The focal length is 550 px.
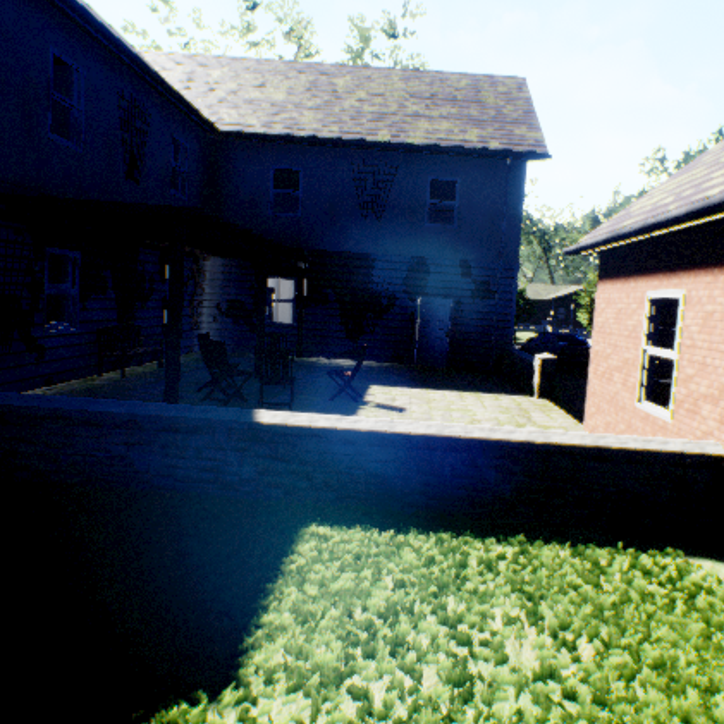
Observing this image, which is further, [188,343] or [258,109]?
[258,109]

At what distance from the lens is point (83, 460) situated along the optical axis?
18.8 ft

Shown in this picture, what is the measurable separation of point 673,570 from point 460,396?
7.88m

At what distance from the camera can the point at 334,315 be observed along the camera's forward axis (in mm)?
17972

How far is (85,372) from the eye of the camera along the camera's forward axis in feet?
39.2

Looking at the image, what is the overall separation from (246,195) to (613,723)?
684 inches

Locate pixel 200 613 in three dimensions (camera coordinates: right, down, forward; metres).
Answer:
(-0.99, 1.55, 3.59)

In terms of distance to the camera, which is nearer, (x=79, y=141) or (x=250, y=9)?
(x=79, y=141)

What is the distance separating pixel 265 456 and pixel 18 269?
6835 mm

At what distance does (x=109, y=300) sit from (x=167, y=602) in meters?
10.3

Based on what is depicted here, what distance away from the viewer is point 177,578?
403 centimetres

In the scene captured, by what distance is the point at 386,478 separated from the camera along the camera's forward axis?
5.49m

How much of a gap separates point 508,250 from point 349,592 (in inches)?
594

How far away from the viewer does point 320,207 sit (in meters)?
17.6

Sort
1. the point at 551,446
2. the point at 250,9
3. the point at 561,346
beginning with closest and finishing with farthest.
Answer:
the point at 551,446 → the point at 561,346 → the point at 250,9

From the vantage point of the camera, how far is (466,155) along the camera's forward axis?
16.9m

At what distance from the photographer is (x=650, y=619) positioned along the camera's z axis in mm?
3648

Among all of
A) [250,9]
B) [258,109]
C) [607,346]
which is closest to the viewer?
[607,346]

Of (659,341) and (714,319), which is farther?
(659,341)

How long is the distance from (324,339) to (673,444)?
1362 cm

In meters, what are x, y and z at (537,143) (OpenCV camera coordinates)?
(5.68, -7.06, 17.00)

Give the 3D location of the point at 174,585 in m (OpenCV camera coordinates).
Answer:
(-1.26, 1.52, 3.96)

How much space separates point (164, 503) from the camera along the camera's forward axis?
5354mm
